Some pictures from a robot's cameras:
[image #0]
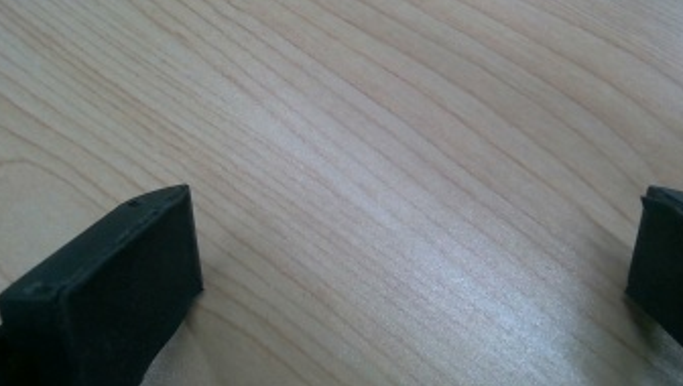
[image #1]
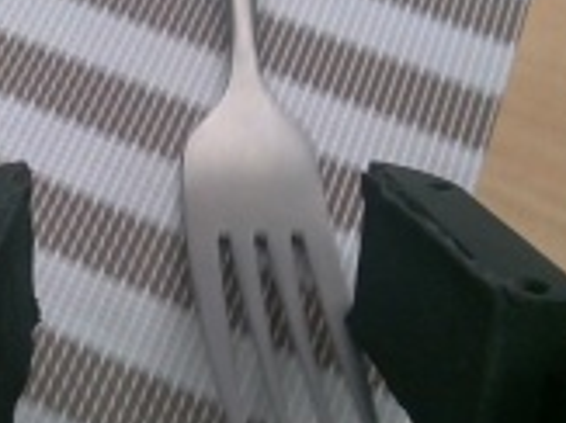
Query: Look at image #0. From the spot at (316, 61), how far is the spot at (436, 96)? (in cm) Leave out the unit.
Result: 3.5
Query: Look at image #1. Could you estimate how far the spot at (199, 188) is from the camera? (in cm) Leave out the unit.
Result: 12.6
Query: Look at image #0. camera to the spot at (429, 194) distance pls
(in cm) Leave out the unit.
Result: 10.6
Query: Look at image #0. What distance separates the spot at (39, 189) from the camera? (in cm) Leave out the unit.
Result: 11.2
